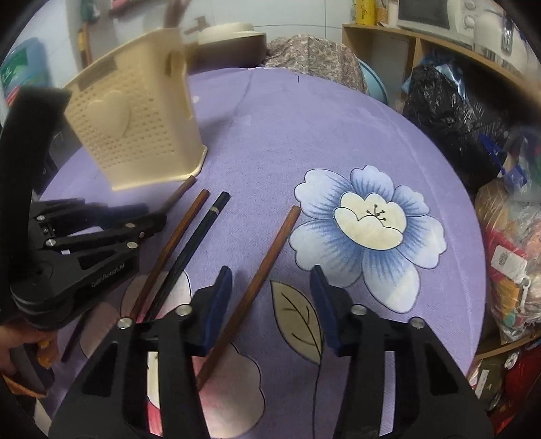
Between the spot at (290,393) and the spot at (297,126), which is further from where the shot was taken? the spot at (297,126)
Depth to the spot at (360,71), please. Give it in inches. approximately 23.6 in
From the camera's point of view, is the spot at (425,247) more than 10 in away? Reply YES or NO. NO
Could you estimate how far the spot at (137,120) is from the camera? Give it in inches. approximately 5.6 in
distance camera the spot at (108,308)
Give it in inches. approximately 4.8 in
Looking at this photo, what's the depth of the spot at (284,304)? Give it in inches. approximately 4.9 in
